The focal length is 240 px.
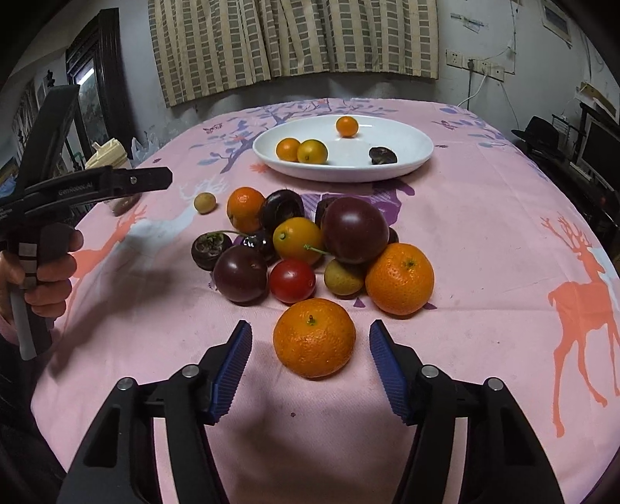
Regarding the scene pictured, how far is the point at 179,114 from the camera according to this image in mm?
1089

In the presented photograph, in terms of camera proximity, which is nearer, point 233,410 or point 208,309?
point 233,410

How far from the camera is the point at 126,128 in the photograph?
1.067 metres

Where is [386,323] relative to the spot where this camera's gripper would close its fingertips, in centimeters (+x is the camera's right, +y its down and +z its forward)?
(4.6, 0.1, 1.3)

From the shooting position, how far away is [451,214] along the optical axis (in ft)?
0.682

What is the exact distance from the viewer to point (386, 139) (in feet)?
1.119

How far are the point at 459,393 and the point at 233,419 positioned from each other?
11.4 cm

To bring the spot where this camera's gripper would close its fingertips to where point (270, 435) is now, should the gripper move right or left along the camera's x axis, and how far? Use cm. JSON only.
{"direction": "left", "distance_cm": 2.2}

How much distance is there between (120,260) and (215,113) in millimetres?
1260

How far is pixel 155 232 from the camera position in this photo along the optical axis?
24.5 cm

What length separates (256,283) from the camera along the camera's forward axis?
0.501 ft

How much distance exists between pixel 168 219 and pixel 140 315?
144 millimetres

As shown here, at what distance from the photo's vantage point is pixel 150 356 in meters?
0.139

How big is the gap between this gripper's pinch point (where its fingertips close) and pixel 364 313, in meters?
0.040

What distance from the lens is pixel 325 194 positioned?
0.246 m

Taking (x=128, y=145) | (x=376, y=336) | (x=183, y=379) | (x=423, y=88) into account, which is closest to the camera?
(x=183, y=379)

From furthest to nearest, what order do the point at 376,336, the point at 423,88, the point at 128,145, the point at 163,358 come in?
the point at 128,145
the point at 423,88
the point at 163,358
the point at 376,336

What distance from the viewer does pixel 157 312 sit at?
0.166m

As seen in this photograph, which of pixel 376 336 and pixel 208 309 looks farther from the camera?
pixel 208 309

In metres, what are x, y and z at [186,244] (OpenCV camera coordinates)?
(-0.128, -0.020, 0.222)

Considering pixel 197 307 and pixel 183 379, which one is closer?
pixel 183 379

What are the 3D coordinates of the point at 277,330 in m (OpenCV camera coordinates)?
(-0.017, 0.034, 0.119)

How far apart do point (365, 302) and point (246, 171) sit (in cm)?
25.7

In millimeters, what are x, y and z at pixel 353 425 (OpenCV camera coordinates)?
(21, 82, 101)

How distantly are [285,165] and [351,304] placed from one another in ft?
0.534

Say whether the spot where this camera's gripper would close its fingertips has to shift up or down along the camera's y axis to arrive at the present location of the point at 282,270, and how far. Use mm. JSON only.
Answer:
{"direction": "up", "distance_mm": 33}

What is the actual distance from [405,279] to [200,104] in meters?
1.481
